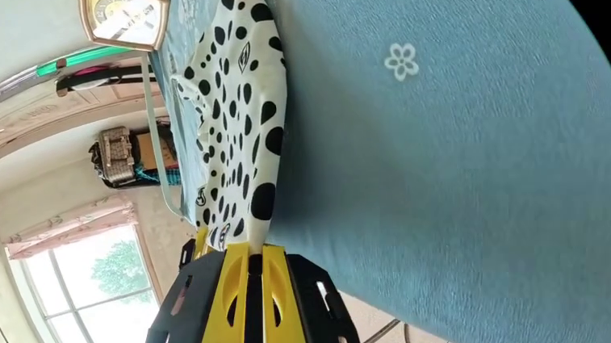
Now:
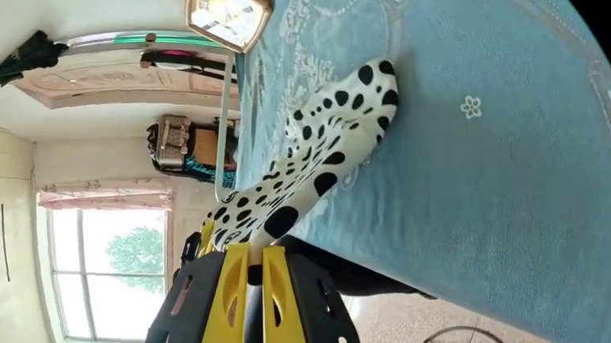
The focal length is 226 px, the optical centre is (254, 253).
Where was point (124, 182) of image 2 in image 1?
[84, 209]
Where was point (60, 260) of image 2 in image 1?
[48, 304]
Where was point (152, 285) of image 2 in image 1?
[147, 296]
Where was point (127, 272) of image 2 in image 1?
[117, 293]
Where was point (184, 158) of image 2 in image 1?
[133, 169]
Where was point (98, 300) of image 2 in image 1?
[96, 331]
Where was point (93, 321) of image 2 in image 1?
out of view
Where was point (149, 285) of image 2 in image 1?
[143, 297]
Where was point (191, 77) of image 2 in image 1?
[114, 87]
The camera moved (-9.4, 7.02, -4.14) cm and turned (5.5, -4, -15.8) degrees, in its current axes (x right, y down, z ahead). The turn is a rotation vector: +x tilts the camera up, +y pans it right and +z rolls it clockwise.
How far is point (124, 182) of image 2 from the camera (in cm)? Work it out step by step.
Match in image 1: (84, 209)
Lens distortion: too large to triangulate
Depth by eye ≈ 290.2 cm
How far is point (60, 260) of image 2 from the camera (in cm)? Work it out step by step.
Match in image 1: (48, 304)
Lens distortion: too large to triangulate
Depth by eye ≈ 315.0 cm
